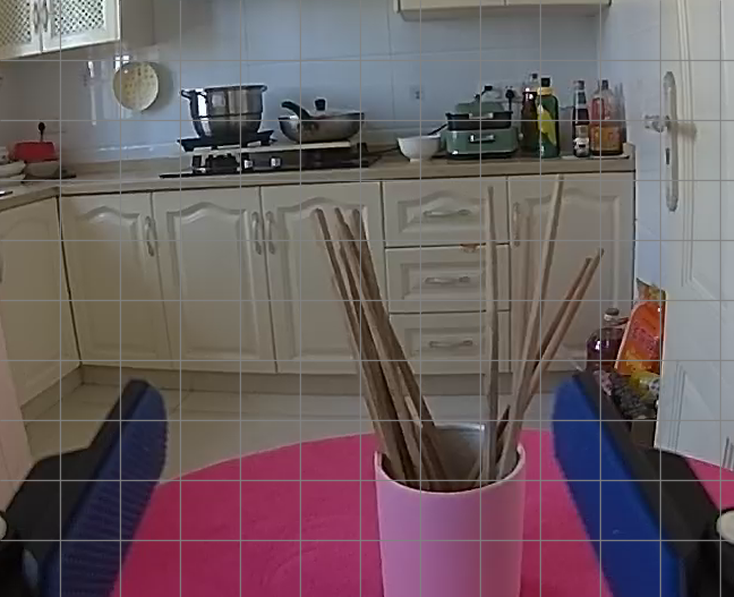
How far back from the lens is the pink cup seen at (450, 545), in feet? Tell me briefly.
Maybe 1.1 feet.
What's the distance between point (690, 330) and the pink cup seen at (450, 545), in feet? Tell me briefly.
It's about 3.1 feet.
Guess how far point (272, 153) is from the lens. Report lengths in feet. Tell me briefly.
It's about 7.8 feet away.
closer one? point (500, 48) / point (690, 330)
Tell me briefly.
Point (690, 330), by the look of it.
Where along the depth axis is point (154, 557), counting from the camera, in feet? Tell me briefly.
About 1.4 feet.
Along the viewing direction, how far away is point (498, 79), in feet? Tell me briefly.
About 8.1 feet.
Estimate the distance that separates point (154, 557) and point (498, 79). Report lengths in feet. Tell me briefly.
My estimate is 7.7 feet.
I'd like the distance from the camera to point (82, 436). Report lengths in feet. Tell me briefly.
Maybe 7.1 feet.
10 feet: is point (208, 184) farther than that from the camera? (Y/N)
N
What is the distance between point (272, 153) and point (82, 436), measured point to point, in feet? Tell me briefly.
About 3.9 feet, straight-line.
